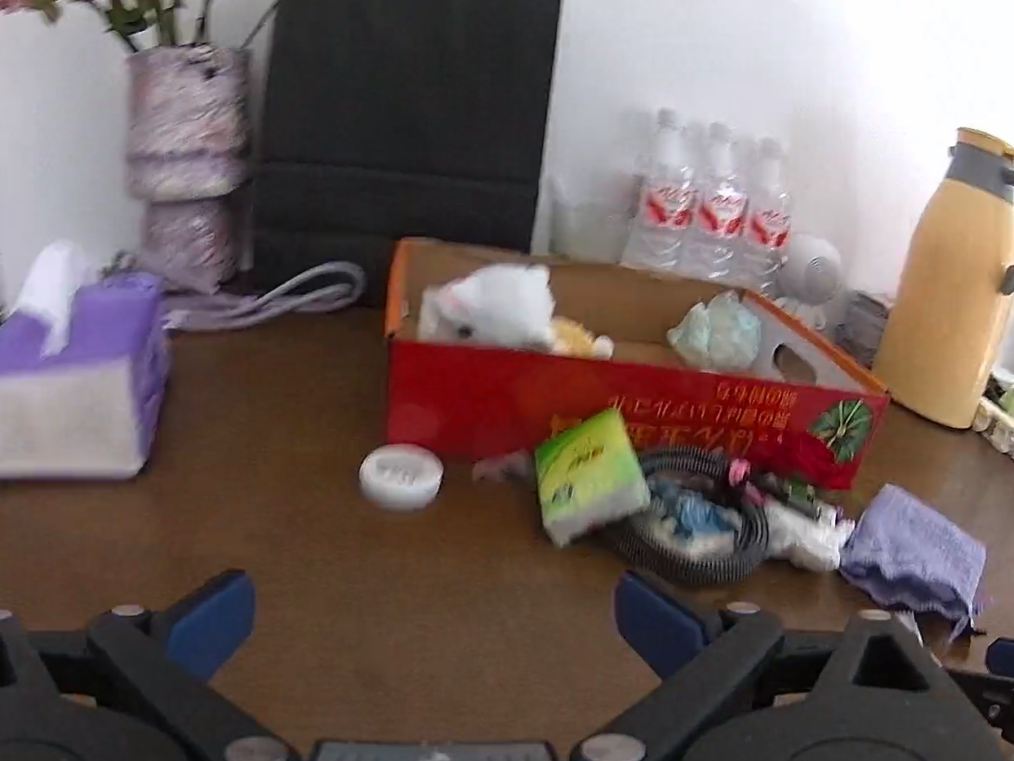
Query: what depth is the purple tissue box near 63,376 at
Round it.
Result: The z-distance from the camera to the purple tissue box near 63,376 is 25 centimeters.
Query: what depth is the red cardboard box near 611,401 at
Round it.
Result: The z-distance from the camera to the red cardboard box near 611,401 is 31 centimeters.
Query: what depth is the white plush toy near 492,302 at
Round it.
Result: The z-distance from the camera to the white plush toy near 492,302 is 29 centimeters.
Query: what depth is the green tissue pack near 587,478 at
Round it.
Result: The z-distance from the camera to the green tissue pack near 587,478 is 27 centimeters.
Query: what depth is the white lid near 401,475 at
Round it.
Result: The z-distance from the camera to the white lid near 401,475 is 30 centimeters.
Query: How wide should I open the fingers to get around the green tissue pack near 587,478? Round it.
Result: Measured across, the green tissue pack near 587,478 comes to 5 centimeters.
